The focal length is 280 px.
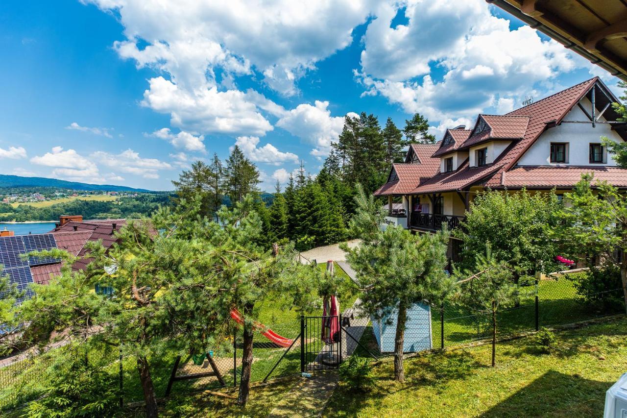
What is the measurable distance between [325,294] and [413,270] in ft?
5.58

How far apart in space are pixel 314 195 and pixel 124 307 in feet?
66.3

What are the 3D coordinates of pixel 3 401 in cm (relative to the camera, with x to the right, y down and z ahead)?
(-637, 395, 572)

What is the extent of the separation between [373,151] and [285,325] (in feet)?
110

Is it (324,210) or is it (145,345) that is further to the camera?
(324,210)

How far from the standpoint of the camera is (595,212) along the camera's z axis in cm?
649

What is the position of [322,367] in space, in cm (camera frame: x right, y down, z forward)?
(22, 377, 664)

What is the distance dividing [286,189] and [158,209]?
2502 centimetres

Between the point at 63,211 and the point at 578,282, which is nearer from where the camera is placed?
the point at 578,282

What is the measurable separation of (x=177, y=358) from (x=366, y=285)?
4605 mm

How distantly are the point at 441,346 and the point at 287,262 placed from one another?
4.90m

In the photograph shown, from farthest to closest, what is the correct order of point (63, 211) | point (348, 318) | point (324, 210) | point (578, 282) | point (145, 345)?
point (63, 211) → point (324, 210) → point (578, 282) → point (348, 318) → point (145, 345)

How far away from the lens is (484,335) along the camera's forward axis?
24.1ft

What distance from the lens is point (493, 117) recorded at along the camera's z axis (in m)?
14.1

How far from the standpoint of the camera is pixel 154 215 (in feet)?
16.4

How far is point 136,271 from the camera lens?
176 inches

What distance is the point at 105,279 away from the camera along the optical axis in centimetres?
458

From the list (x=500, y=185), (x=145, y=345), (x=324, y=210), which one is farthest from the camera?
(x=324, y=210)

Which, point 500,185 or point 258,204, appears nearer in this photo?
point 500,185

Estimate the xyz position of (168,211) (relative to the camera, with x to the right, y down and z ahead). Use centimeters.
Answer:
(-278, 6, 533)

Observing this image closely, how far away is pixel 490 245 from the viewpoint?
7.54m

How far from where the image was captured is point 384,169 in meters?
39.7

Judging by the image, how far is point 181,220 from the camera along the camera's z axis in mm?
5324
